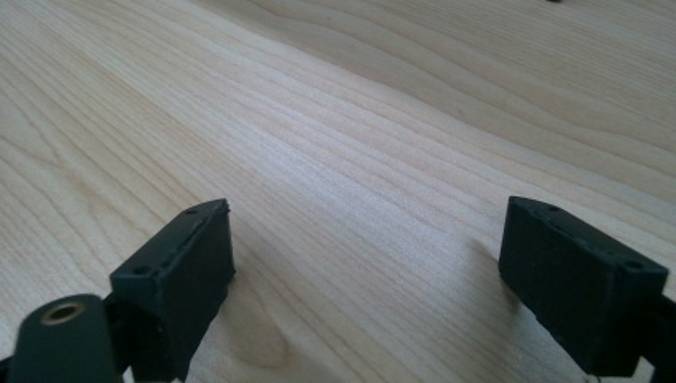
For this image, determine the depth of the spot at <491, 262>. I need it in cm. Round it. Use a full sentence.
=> The estimated depth of the spot at <491, 262> from the camera is 10 cm.
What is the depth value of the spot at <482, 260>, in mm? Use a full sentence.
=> In camera coordinates, the spot at <482, 260> has a depth of 103 mm.
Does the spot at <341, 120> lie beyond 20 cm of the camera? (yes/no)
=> no
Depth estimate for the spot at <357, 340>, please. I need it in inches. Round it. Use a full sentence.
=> The z-distance from the camera to the spot at <357, 340> is 4 in.
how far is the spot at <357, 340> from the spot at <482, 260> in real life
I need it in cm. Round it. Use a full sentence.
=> As the crow flies, the spot at <482, 260> to the spot at <357, 340> is 4 cm.
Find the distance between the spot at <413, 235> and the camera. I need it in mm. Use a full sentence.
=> The spot at <413, 235> has a depth from the camera of 107 mm.
